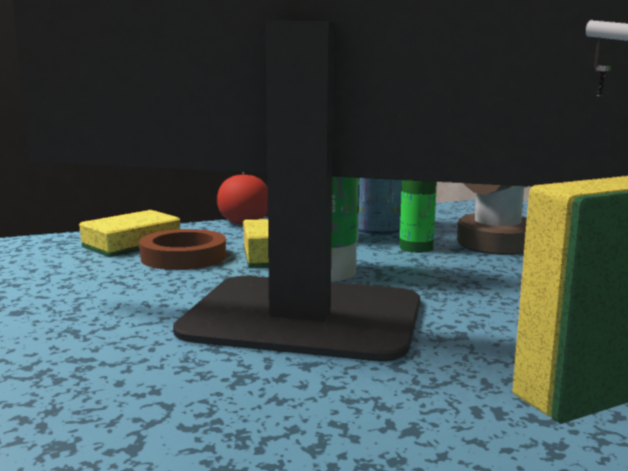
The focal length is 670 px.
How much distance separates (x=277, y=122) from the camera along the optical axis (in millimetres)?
593

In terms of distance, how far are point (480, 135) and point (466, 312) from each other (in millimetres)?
195

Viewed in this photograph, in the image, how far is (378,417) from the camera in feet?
1.578

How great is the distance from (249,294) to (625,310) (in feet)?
1.479

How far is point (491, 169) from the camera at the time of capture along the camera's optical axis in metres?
0.585

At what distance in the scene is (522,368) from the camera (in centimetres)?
32.1

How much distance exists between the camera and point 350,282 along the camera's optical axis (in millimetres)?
771

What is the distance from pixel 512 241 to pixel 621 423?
424mm

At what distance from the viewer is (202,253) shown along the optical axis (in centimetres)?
81.7

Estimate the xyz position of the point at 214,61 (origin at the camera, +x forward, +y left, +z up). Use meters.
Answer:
(0.620, 0.091, 0.160)

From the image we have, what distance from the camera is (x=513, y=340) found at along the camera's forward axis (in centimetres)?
61.2

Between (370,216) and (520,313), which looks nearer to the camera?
(520,313)

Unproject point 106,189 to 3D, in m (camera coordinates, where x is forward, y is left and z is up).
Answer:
(1.332, 0.407, 0.090)

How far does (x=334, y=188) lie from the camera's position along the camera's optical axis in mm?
746

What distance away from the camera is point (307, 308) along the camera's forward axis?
631 mm

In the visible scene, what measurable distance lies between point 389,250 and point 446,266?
96 millimetres

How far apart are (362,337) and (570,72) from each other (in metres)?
0.288

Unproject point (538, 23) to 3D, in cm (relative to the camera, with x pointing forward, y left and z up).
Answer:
(54.7, -18.6, 17.6)

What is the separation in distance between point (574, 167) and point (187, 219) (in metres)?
0.970
